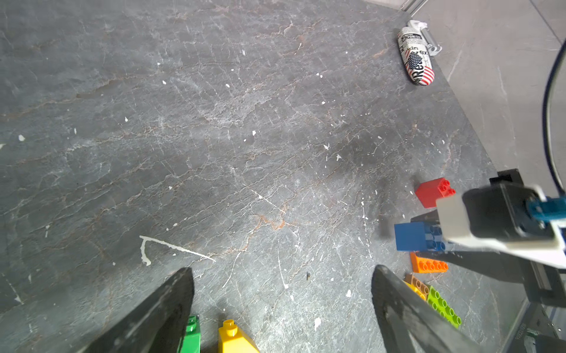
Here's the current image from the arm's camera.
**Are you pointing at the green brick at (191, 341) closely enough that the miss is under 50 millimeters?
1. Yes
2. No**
2

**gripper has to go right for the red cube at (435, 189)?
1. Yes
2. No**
1

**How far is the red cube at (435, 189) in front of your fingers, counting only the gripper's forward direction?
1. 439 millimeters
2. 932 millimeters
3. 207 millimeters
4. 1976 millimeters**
3

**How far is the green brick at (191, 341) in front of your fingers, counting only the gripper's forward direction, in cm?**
1.2 centimeters

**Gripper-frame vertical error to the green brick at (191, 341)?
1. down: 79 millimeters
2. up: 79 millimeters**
1

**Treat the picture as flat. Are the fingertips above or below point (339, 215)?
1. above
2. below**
2

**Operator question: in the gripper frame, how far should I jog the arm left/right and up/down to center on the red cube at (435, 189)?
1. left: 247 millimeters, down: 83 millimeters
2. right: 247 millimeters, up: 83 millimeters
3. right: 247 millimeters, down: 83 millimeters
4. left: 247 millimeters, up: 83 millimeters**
3

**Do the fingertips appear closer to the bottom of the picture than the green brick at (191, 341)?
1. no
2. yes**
1

